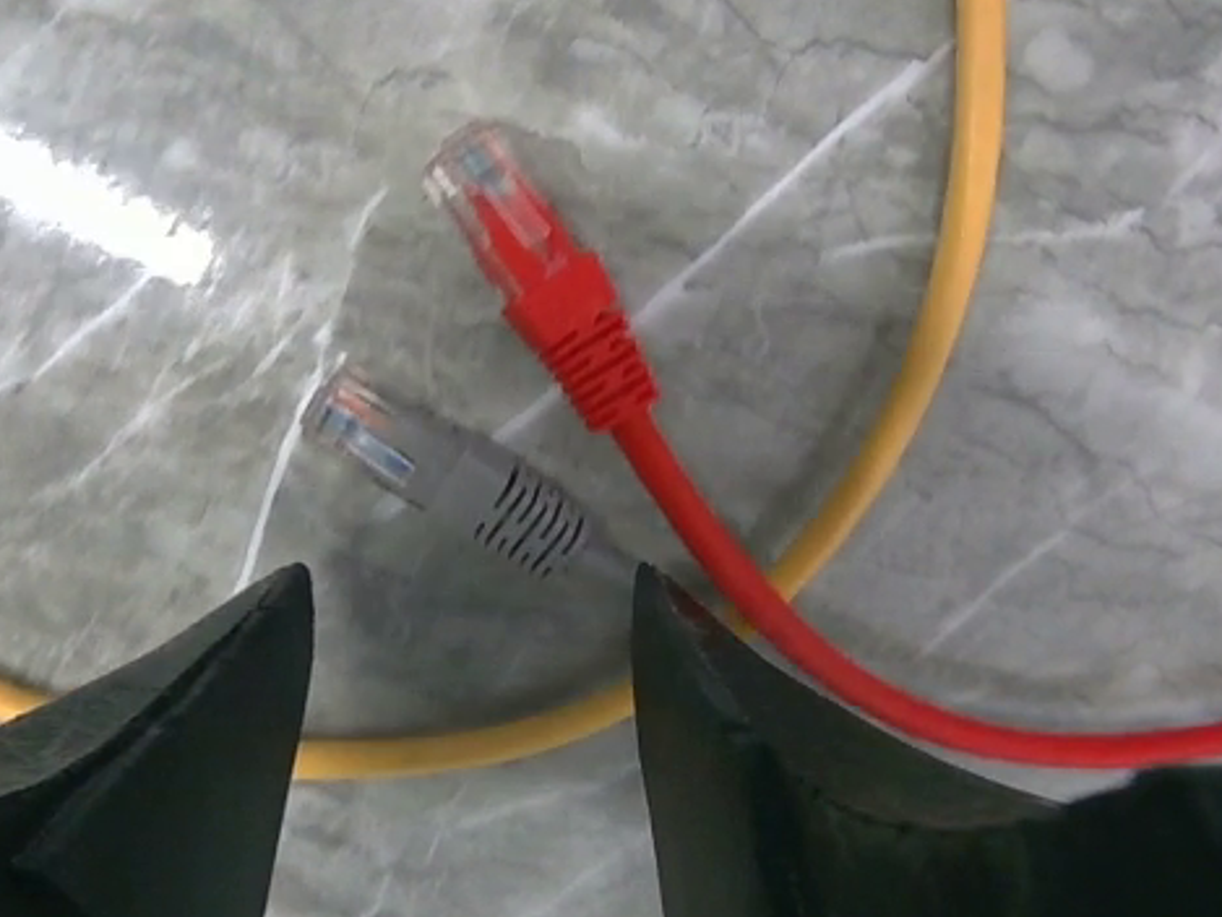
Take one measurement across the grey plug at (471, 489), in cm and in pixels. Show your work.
Real size ≈ 1.4 cm
Endpoints: (452, 522), (499, 444)
Apparent size = √((499 − 452)² + (522 − 444)²) = 91 px
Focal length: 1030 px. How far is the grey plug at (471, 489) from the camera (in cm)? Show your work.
Distance from the camera = focal length × real size ÷ apparent size = 1030 × 1.4 ÷ 91 = 15.8 cm
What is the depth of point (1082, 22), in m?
0.14
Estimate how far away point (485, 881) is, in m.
0.19
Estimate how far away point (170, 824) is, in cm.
9.0
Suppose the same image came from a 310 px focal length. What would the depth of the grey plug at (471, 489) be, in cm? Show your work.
Distance from the camera = focal length × real size ÷ apparent size = 310 × 1.4 ÷ 91 = 4.8 cm
